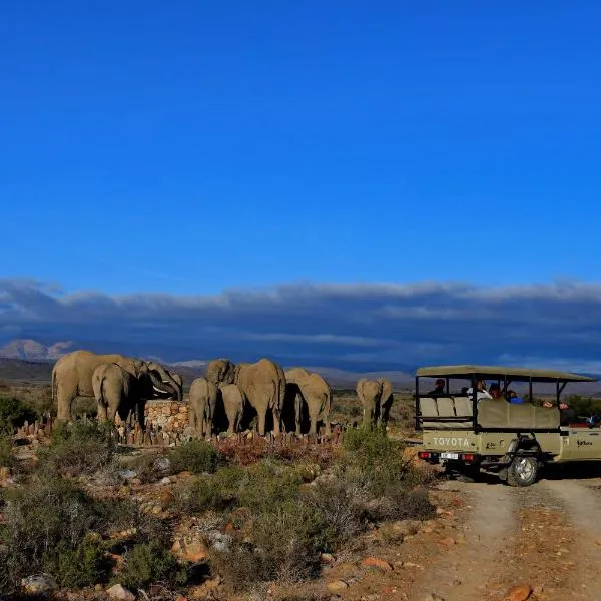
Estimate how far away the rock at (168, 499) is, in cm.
1512.1
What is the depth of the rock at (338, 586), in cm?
1041.4
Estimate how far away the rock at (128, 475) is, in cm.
1720.3
